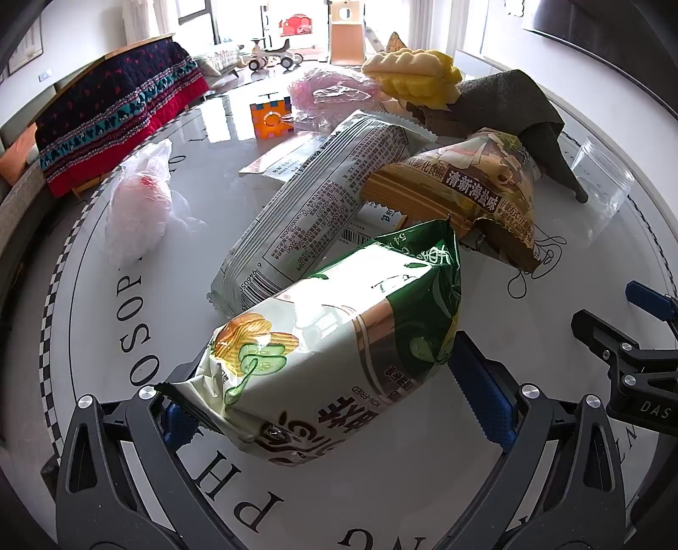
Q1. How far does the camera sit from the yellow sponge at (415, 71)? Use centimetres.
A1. Its depth is about 16.0 centimetres.

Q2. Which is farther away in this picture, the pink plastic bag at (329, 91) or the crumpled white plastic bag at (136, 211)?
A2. My answer is the pink plastic bag.

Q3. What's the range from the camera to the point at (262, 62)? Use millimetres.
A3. Around 1933 millimetres.

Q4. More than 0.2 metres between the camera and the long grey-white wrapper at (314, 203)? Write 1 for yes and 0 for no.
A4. 0

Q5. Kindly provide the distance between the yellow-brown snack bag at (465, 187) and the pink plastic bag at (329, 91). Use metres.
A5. 0.152 metres or so.

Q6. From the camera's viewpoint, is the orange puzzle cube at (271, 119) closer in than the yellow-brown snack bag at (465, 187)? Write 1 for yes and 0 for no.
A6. 0

